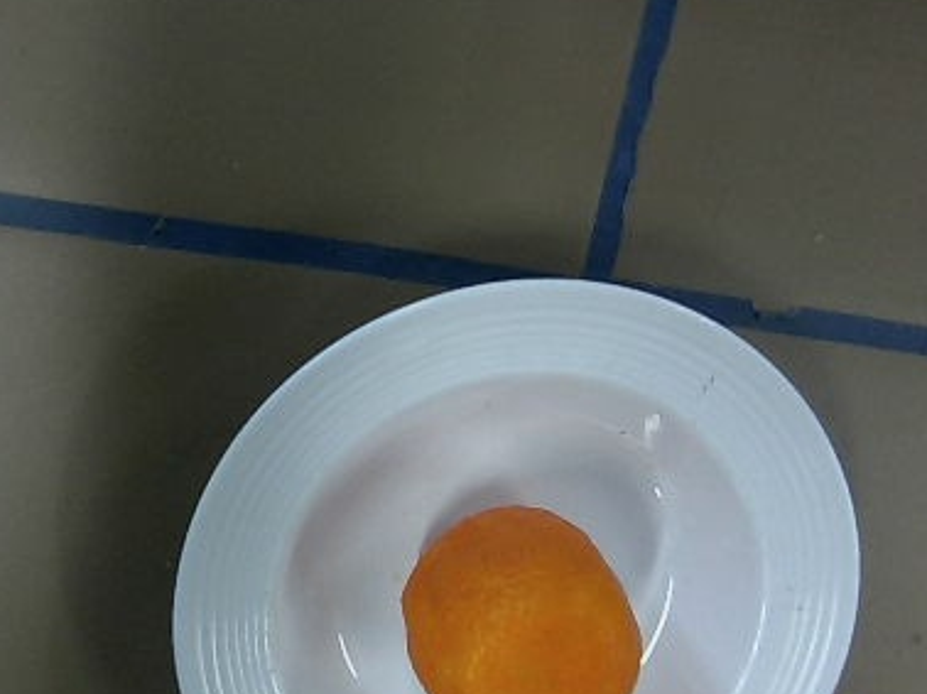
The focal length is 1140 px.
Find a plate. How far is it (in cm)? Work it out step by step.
Position in the image: (599, 403)
Endpoints: (175, 595), (857, 595)
Size in the image = 857 - 175 = 682 px
Real size: about 22.3 cm
Distance = focal length * real size / size in the image = 1140 * 22.3 / 682 = 37.3 cm
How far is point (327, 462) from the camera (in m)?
0.35
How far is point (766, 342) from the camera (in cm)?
38.3
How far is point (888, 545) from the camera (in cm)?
41.1
